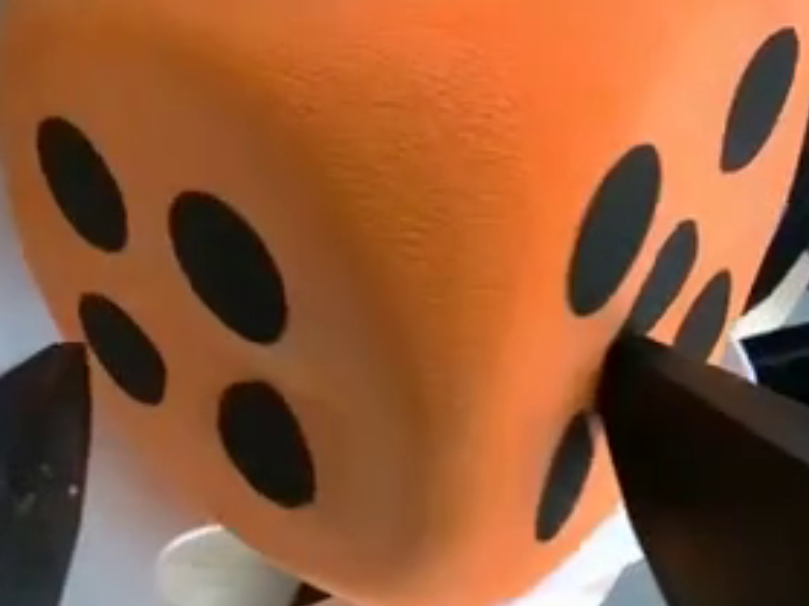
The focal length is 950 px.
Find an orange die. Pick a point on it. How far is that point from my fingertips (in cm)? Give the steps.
Where the fingertips would meet: at (374, 394), depth ≈ 10.9 cm
Orange die: at (404, 117), depth ≈ 7.8 cm
Ahead = object depth − fingertip depth = 7.8 − 10.9 = -3.1 cm
Right of the fingertips ≈ -0.1 cm
Down from the fingertips ≈ -2.8 cm
Straight-line distance = √(ahead² + right² + down²) = √((-3.1)² + (-0.1)² + (-2.8)²) = 4.2 cm
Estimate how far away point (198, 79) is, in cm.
8.4
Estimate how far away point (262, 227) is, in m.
0.09
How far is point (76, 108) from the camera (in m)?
0.10
